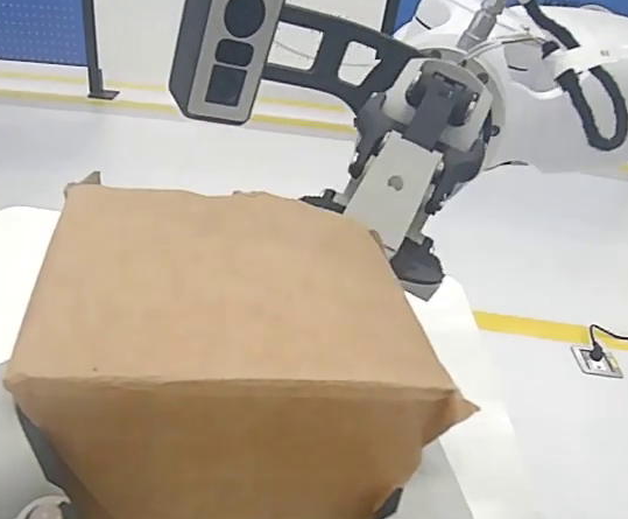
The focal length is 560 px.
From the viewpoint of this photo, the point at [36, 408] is 0.081 metres away.
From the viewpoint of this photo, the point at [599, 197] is 2.840 metres away.
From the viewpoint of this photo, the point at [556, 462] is 1.338 metres away.
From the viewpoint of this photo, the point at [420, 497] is 0.096 metres away.
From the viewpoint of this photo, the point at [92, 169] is 2.333 metres away.
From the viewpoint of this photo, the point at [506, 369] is 1.629 metres away.
